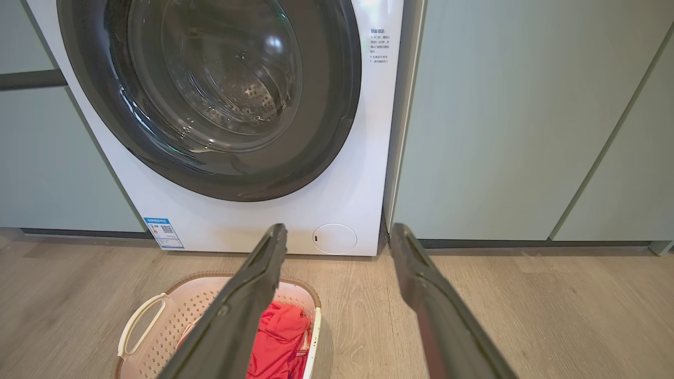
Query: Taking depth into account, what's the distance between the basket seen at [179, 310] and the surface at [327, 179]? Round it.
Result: 38 cm
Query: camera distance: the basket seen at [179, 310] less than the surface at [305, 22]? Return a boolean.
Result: false
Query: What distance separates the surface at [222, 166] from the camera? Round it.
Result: 53 cm
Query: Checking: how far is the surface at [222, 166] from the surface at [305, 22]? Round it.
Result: 31 cm
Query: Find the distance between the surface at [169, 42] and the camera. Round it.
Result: 44 cm
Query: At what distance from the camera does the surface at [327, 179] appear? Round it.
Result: 55 cm
